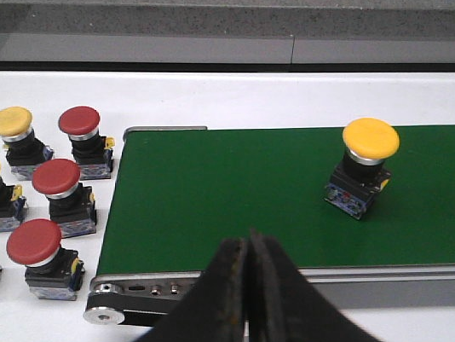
Question: Counting objects from the left edge of the photo, would the red button @ (35, 240) be counted before the yellow button @ (368, 136)?
Answer: yes

Question: Which arrow key, right or left, moves a cursor on this image from the yellow button @ (368, 136) toward the red button @ (35, 240)?
Answer: left

Question: If a horizontal line sweeps down the photo from its top edge, which would it touch first, the red button @ (35, 240) or the yellow button @ (368, 136)?
Answer: the yellow button

